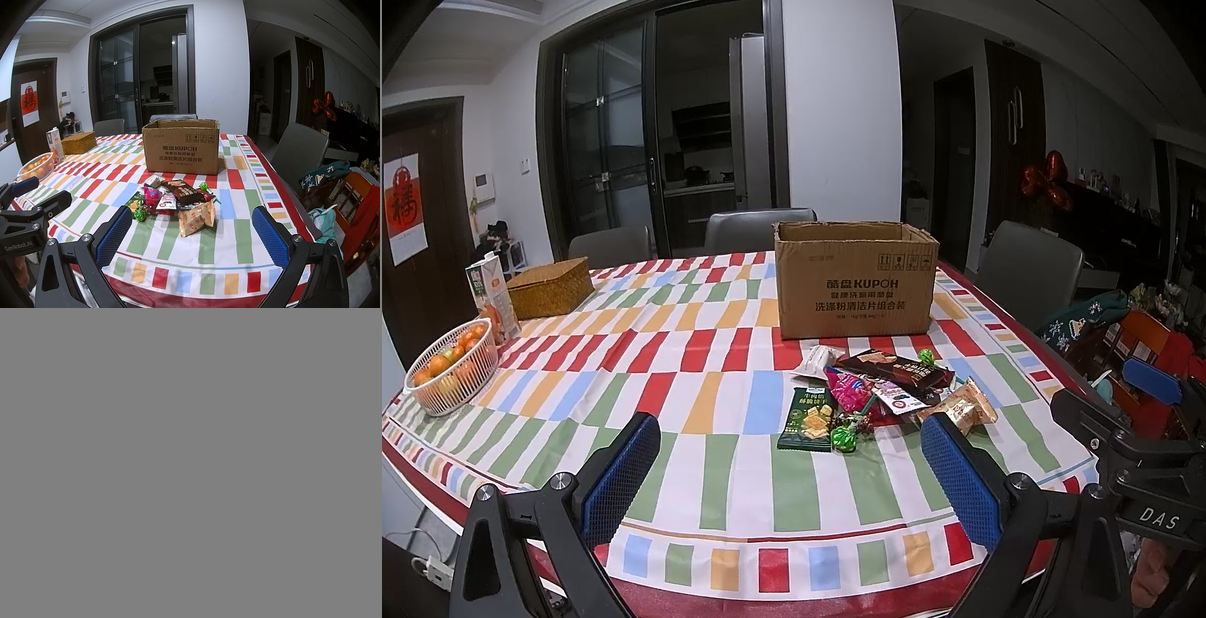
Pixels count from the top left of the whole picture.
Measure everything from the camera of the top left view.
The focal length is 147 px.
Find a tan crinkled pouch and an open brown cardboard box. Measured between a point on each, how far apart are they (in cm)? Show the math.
Tan crinkled pouch: pixel (196, 218), depth ≈ 26.6 cm
Open brown cardboard box: pixel (181, 147), depth ≈ 43.3 cm
Gap in the image plane ≈ 16.0 cm
Depth gap = 43.3 - 26.6 = 16.7 cm
Distance = sqrt(gap in the image plane^2 + depth gap^2) = sqrt(16.0^2 + 16.7^2) = 23.1 cm
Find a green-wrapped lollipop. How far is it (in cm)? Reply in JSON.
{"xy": [140, 215], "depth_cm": 29.1}
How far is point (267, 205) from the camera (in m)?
0.328
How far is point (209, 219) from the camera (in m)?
0.264
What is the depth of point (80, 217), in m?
0.280
